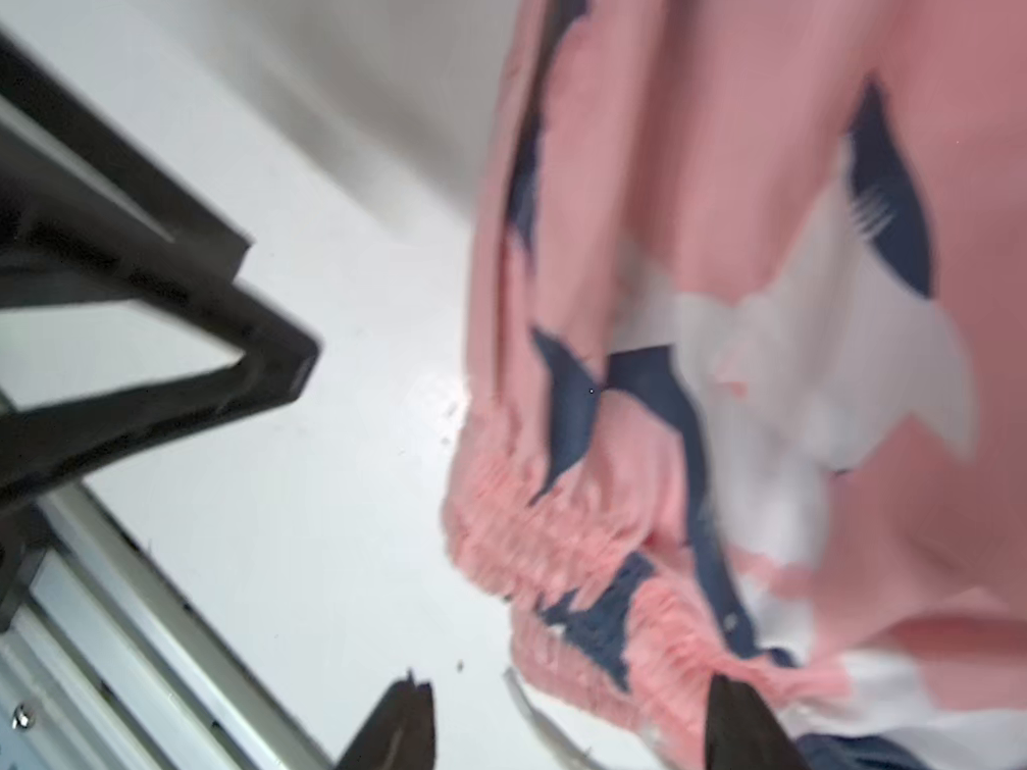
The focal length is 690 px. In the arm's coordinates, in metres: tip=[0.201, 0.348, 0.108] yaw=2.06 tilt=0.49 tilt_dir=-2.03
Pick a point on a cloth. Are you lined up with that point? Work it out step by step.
Cloth: pixel (1004, 266)
Spot straight below the gripper: (644, 536)
Error right in the image ≈ 0.072 m
Error up in the image ≈ 0.059 m
Image right, in the arm's axes = (cos(yaw), sin(yaw)) = (cos(2.06), sin(2.06)) = (-0.470, 0.883)
Image up, in the arm's axes = (-sin(yaw), cos(yaw)) = (-0.883, -0.470)
Move = error right × image right + error up × image up = 0.072 × (-0.470, 0.883) + 0.059 × (-0.883, -0.470) = (-0.086, 0.036) m
Goal = tip + move = (0.201, 0.348) + (-0.086, 0.036) = (0.115, 0.384) m
Length of the move = √((-0.086)² + 0.036²) = 0.093 m
Lined up (within 0.02 m)? 0.093 ≥ 0.02, so no
